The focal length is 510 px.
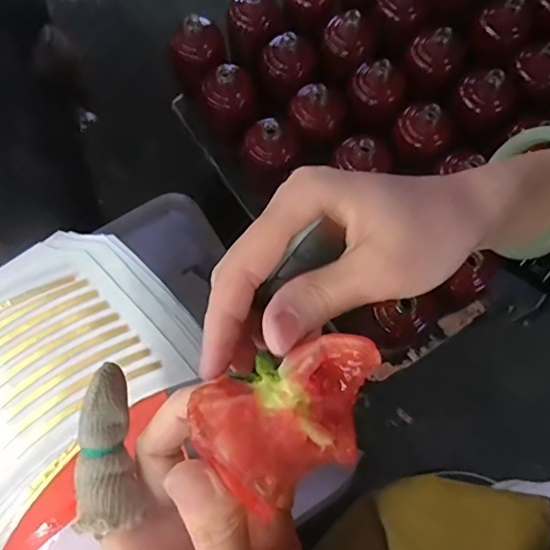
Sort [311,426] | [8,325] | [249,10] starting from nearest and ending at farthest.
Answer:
[311,426], [8,325], [249,10]

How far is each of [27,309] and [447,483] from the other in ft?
1.34

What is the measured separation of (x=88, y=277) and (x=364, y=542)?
411 mm

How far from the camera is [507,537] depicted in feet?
1.45

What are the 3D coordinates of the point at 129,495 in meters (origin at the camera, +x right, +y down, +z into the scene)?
(-0.059, 0.090, 0.209)

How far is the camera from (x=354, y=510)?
57.4 cm

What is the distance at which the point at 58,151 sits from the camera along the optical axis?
3.468ft

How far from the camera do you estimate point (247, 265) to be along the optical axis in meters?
0.20

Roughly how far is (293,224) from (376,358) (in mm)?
61

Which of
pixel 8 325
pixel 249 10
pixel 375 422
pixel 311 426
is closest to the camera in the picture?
pixel 311 426

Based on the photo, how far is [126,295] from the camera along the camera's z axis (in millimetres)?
407

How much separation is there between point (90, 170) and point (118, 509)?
3.349 feet

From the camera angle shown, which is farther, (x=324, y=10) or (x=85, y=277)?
(x=324, y=10)

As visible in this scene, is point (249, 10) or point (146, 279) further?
point (249, 10)

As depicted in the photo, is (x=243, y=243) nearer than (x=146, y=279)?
Yes

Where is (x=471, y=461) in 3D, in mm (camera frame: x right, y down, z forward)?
(404, 383, 1057)

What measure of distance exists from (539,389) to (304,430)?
4.856 feet

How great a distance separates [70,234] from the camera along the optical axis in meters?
0.43

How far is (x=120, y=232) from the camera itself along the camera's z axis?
2.986ft

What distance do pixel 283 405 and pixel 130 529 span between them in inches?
3.20

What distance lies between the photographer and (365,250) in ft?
0.67

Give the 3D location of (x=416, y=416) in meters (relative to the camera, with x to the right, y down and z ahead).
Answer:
(0.300, 0.300, 1.085)

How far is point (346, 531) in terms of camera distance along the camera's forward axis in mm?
576
